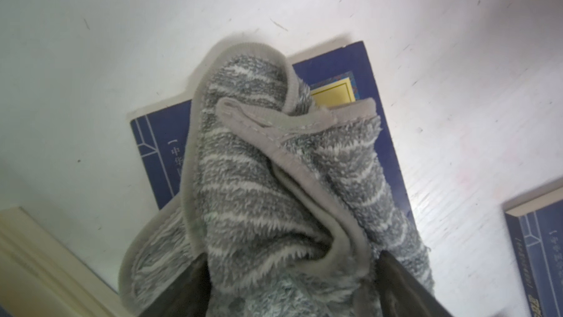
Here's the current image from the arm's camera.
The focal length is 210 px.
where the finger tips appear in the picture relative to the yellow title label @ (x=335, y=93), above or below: Below
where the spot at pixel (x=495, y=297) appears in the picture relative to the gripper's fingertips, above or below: Below
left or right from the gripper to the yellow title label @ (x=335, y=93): Right
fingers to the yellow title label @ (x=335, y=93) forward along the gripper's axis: 5.1 cm
